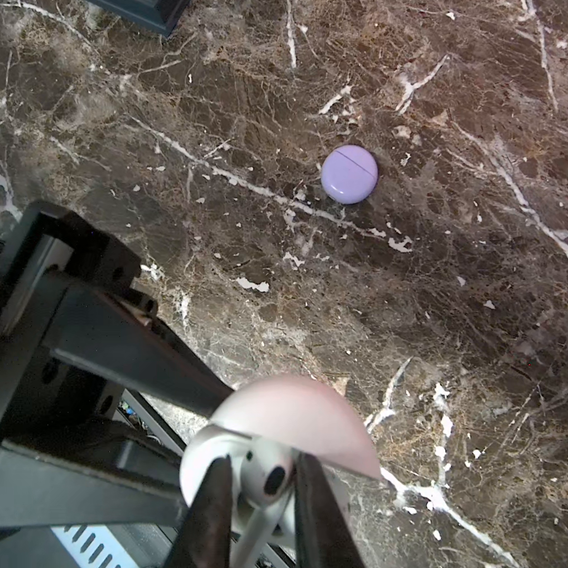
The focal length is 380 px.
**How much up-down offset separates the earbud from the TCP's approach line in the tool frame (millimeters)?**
down by 1

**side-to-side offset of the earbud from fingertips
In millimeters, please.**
right by 1

